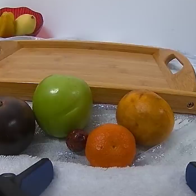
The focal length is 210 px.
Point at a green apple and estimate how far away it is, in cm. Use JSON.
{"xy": [62, 105], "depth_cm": 17.0}
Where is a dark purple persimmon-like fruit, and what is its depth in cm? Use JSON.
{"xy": [1, 125], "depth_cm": 14.2}
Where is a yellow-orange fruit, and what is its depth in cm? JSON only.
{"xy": [145, 118], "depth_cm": 16.5}
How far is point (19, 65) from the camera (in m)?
0.320
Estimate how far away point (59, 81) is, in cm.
17.9
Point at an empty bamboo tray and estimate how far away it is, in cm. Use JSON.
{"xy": [76, 65], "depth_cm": 33.2}
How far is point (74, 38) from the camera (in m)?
0.747
